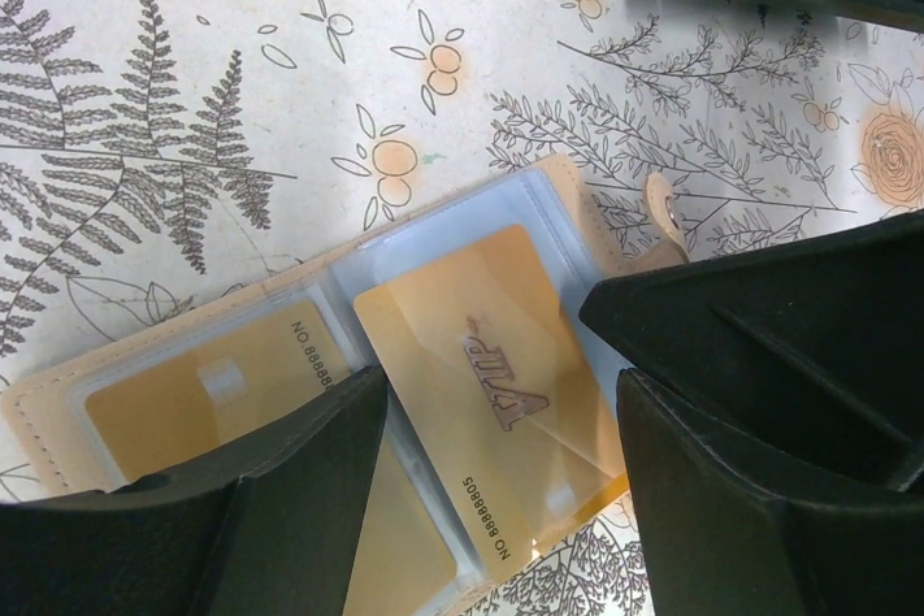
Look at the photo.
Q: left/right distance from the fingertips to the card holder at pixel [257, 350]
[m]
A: 0.062 meters to the left
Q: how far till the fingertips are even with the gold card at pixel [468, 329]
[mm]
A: 13 millimeters
